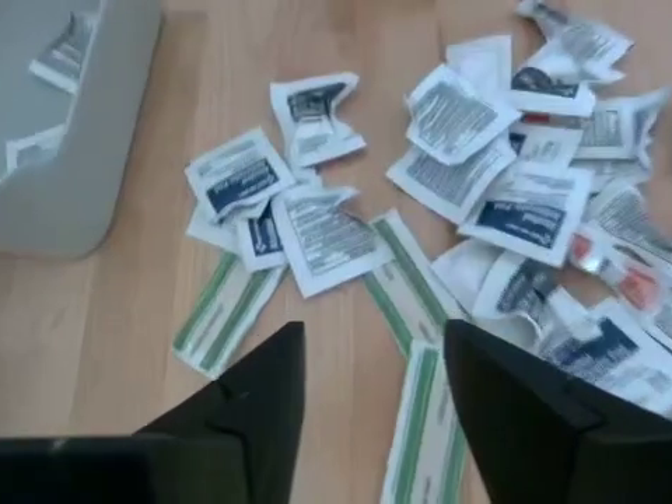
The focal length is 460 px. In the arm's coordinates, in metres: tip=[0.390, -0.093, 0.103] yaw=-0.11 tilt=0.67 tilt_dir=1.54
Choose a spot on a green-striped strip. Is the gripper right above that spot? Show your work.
Green-striped strip: pixel (422, 406)
Where the gripper would land: (368, 369)
Gap right in the image ≈ 0.023 m
Gap up in the image ≈ -0.017 m
Image right, in the arm's axes = (cos(yaw), sin(yaw)) = (cos(-0.11), sin(-0.11)) = (0.994, -0.110)
Image up, in the arm's axes = (-sin(yaw), cos(yaw)) = (0.110, 0.994)
Move = gap right * image right + gap up * image up = 0.023 * (0.994, -0.110) + (-0.017) * (0.110, 0.994) = (0.021, -0.019) m
New position = tip + move = (0.390, -0.093) + (0.021, -0.019) = (0.411, -0.112) m
Distance to move = sqrt(0.021^2 + (-0.019)^2) = 0.028 m
Lined up (within 0.02 m)? 0.028 >= 0.02, so no
